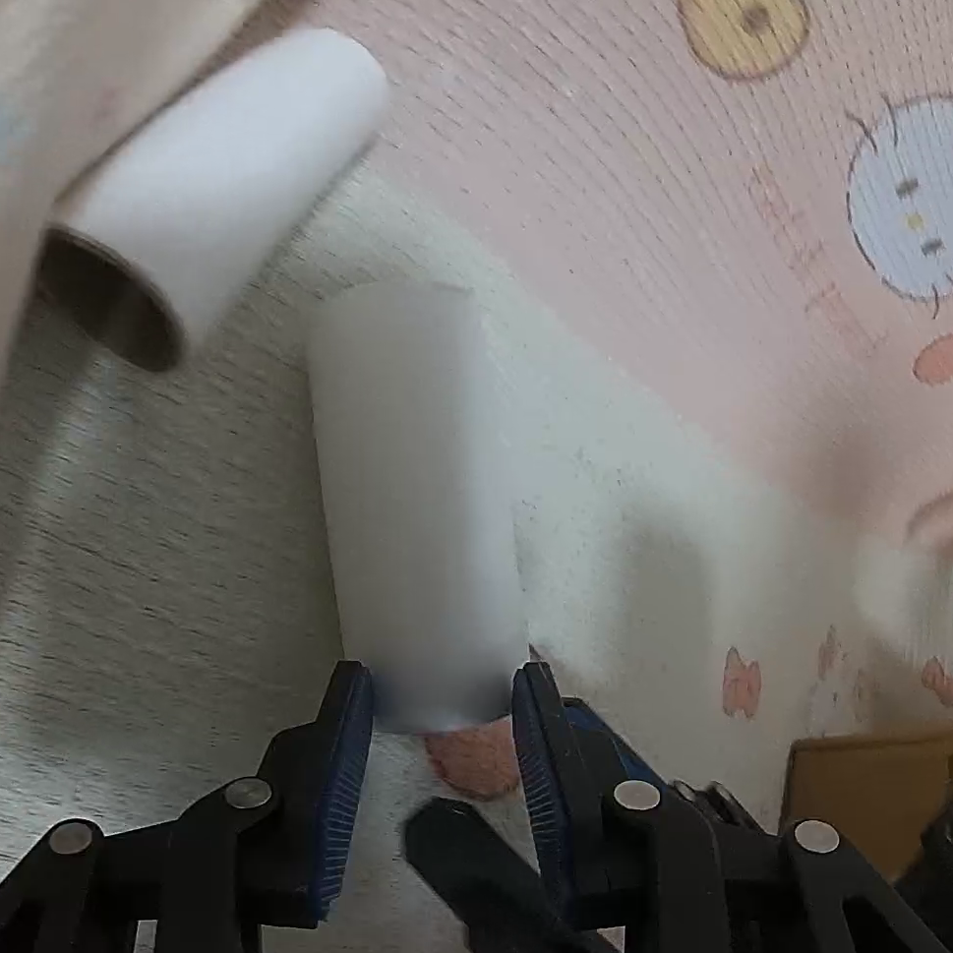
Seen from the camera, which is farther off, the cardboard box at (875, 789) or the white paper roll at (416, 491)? The cardboard box is the farther one.
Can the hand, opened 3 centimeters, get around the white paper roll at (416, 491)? no
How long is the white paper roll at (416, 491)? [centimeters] Maybe 10.3 centimeters.
